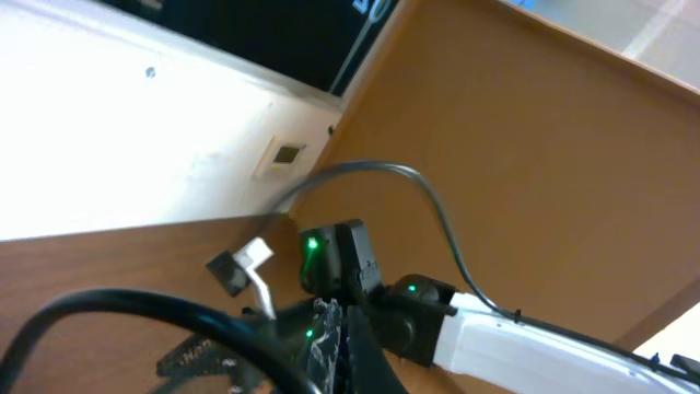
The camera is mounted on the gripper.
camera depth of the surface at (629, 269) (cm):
71.1
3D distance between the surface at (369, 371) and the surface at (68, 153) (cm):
65.8
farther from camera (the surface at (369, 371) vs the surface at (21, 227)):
surface at (21, 227)
